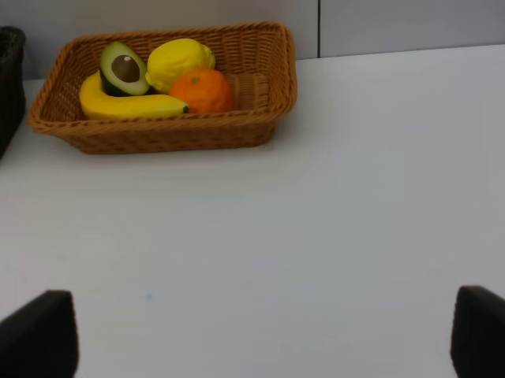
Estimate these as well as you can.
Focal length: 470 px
End to end, the tan basket spans about 12 inches.
